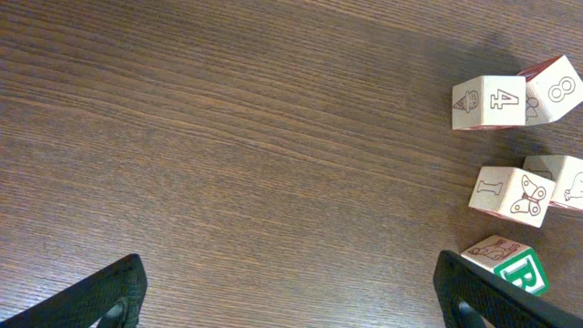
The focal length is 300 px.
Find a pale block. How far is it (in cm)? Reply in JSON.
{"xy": [488, 98], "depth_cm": 17.7}
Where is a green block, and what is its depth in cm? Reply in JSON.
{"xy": [521, 271], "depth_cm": 18.0}
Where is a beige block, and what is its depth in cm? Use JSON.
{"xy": [559, 168], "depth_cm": 18.5}
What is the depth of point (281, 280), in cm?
20.0
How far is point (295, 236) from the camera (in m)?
0.20
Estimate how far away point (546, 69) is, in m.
0.18
